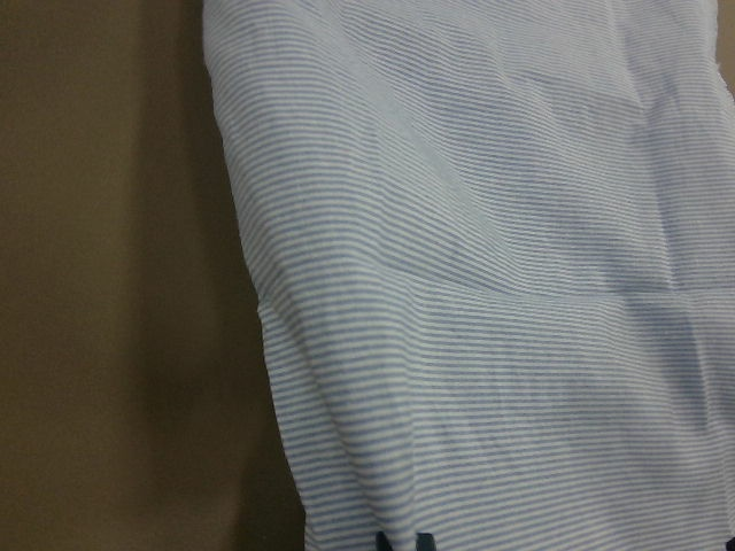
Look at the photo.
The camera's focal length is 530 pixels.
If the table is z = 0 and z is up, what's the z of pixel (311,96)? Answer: 0.049 m
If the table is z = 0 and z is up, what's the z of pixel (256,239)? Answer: 0.034 m
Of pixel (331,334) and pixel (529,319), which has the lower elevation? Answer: pixel (529,319)
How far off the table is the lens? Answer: 0.189 m
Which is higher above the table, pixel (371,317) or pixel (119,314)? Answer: pixel (371,317)
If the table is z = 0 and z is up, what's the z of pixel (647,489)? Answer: 0.015 m
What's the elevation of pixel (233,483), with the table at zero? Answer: 0.000 m
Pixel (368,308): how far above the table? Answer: 0.054 m
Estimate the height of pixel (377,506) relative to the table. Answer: 0.050 m
